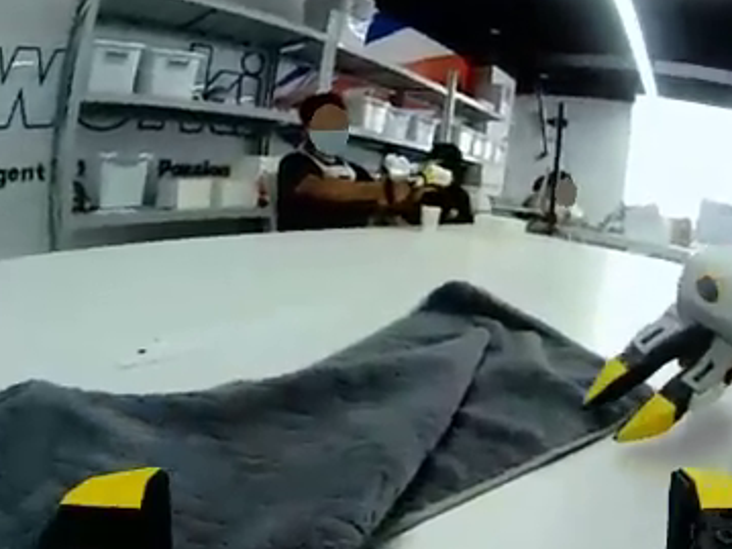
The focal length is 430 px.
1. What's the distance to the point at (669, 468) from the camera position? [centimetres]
It's roughly 23.2 centimetres from the lens.
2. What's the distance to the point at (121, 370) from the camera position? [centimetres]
It's roughly 33.1 centimetres from the lens.
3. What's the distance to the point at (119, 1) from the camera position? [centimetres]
It's roughly 159.6 centimetres from the lens.
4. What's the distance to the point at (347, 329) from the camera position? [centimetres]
It's roughly 49.0 centimetres from the lens.
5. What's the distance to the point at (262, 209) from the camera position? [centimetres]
It's roughly 232.5 centimetres from the lens.
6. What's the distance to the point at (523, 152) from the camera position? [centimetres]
It's roughly 576.9 centimetres from the lens.
